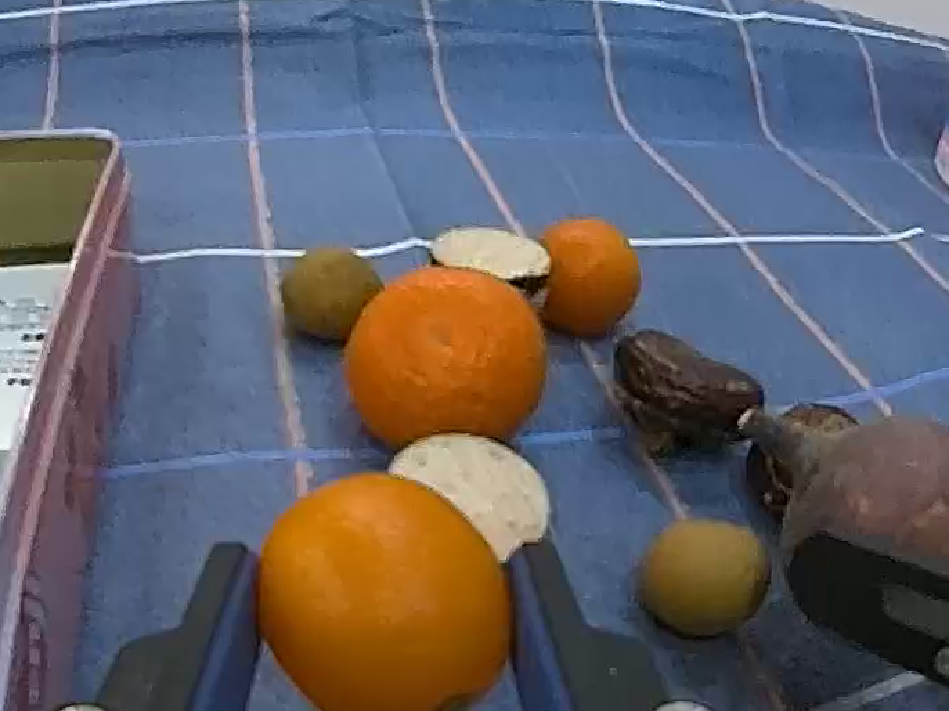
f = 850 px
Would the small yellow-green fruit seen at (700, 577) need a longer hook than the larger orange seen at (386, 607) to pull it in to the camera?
yes
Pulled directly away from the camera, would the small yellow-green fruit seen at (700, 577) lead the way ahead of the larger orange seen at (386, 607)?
yes
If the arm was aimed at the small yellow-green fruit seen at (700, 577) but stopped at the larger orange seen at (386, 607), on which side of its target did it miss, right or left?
left
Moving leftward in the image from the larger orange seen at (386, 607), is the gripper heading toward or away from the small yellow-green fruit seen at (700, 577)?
away from
